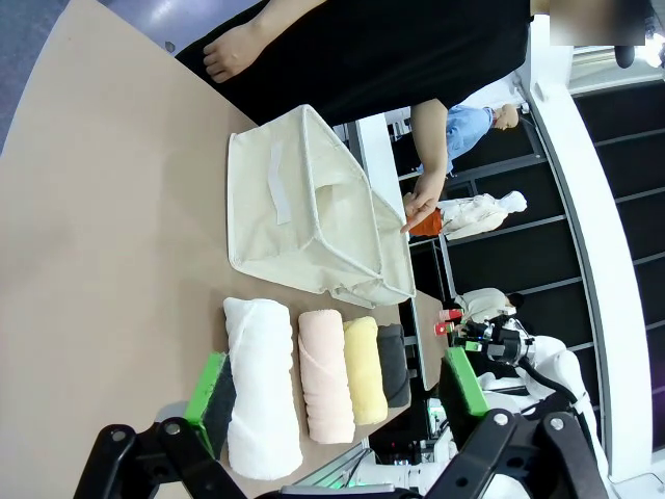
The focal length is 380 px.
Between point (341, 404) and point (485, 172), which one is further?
point (485, 172)

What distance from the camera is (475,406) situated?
103 millimetres

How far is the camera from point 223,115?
0.54m

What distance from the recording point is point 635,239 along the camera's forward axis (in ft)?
10.09

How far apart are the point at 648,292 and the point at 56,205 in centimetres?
443.3

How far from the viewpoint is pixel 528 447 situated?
84 mm

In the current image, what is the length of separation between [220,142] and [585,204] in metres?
4.08

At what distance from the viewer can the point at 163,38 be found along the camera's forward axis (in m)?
1.45

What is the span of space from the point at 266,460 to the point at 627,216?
4.36 metres

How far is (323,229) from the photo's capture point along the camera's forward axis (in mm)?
730

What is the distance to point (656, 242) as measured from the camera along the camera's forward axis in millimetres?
2951

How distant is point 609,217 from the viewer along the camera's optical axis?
323.2 cm

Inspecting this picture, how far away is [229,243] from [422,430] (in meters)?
1.78

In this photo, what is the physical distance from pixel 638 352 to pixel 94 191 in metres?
4.29

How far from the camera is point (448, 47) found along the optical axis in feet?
1.91

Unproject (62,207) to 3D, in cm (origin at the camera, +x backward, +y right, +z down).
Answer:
(-27.1, -23.5, -4.2)

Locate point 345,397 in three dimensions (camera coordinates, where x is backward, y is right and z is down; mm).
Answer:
(-561, 24, 222)

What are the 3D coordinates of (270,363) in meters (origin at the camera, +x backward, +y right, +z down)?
(-0.409, -0.067, 0.121)

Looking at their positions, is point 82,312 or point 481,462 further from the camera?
point 82,312

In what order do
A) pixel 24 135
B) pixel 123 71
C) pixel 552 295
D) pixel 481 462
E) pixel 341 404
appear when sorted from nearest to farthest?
pixel 481 462 < pixel 24 135 < pixel 123 71 < pixel 341 404 < pixel 552 295

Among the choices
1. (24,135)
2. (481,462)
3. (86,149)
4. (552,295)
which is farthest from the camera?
(552,295)

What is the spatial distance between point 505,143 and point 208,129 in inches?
172.38

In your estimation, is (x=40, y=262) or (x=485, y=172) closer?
(x=40, y=262)
